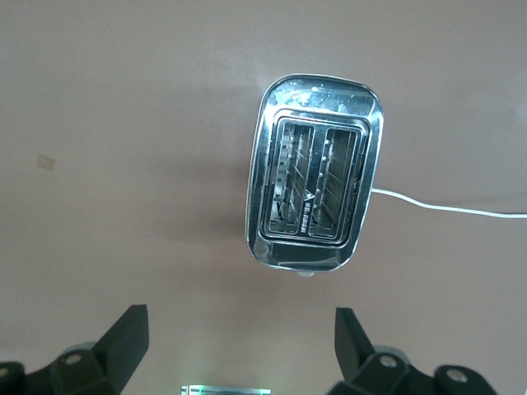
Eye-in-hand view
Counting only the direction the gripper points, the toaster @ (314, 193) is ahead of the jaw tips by 0.245m.
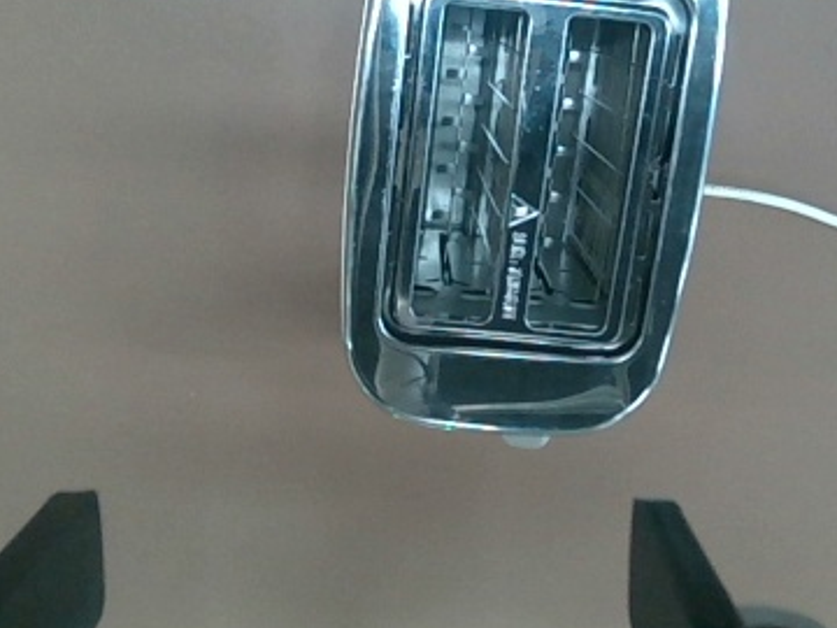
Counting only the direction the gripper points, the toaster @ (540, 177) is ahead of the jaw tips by 0.235m.
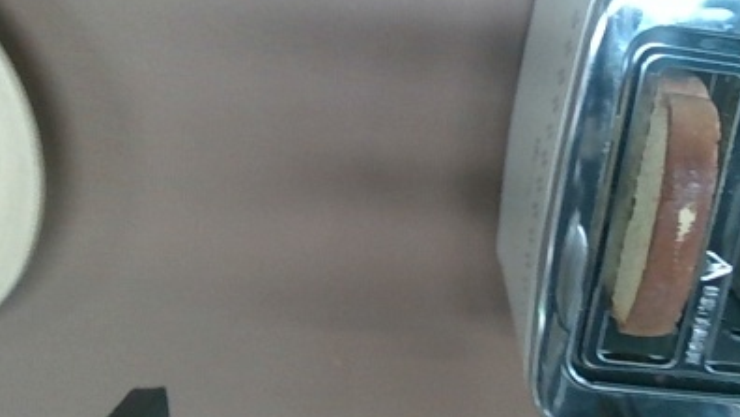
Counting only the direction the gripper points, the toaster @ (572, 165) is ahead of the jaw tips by 0.152m.
